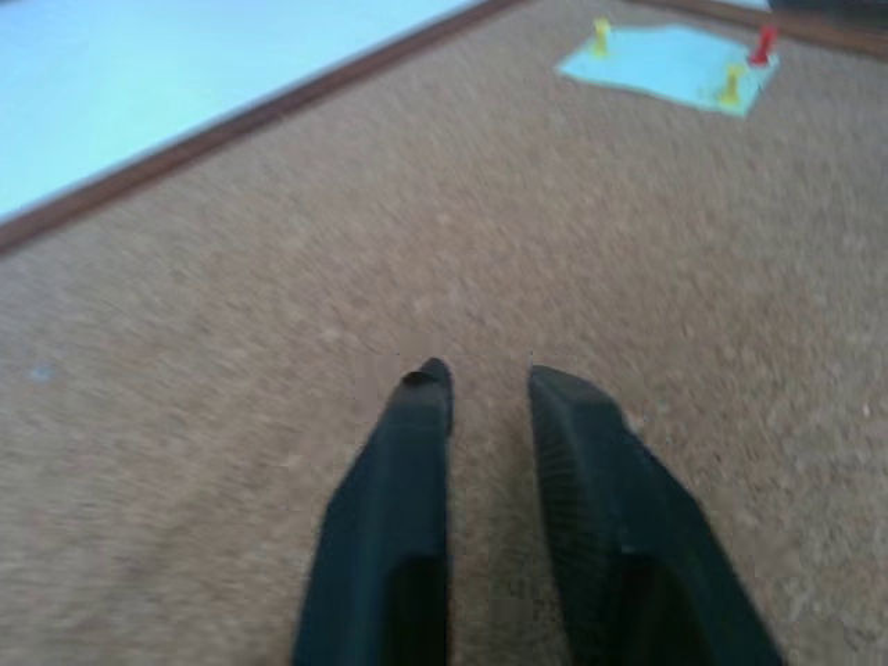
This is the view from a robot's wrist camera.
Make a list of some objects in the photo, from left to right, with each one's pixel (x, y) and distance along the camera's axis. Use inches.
- yellow push pin: [601, 27]; 9.9 in
- light blue paper: [680, 64]; 8.7 in
- yellow push pin: [730, 93]; 8.0 in
- red push pin: [759, 57]; 8.5 in

